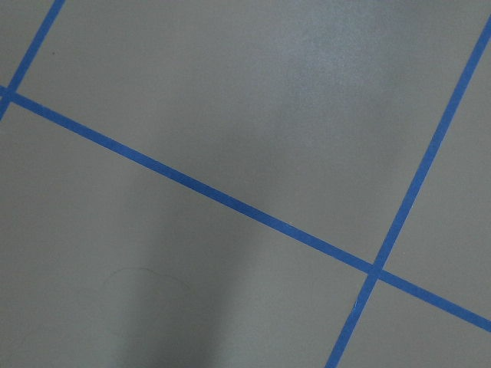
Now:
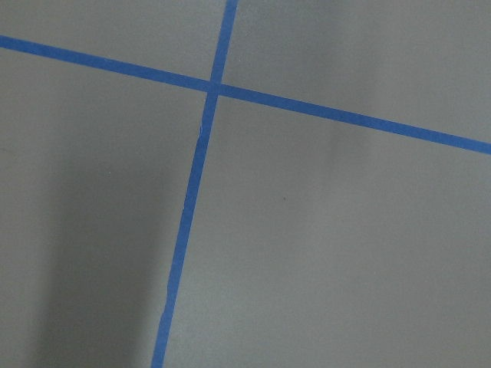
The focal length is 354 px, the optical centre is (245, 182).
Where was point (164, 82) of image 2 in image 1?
[332, 256]
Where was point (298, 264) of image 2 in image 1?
out of view
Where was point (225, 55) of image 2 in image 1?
[391, 244]
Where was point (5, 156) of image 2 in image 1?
[180, 288]
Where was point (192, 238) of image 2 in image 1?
out of view
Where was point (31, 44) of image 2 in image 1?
[227, 197]
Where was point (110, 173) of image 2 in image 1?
[265, 326]
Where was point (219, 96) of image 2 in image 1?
[378, 280]
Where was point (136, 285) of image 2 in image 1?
out of view
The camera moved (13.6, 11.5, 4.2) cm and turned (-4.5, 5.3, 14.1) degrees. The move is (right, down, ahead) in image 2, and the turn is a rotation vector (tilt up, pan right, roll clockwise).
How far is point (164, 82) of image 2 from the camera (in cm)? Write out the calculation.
Match in image 1: (332, 256)
Lens distortion: small
Without the rotation = (332, 256) rotated by (4.5, -5.3, -14.1) degrees = (309, 208)
Shift in x = 309 - 164 = 145 px
Pixels from centre = 309 - 245 = 64 px
Depth = (focal length · move right - pixels from centre · move ahead) / shift = (354 · 13.6 - 64 · 4.2) / 145 = (4814.4 - 268.8) / 145 = 4545.6 / 145 = 31.3 cm
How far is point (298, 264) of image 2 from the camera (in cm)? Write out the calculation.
Match in image 1: out of view, so can't triangulate
Depth ≈ 32.7 cm
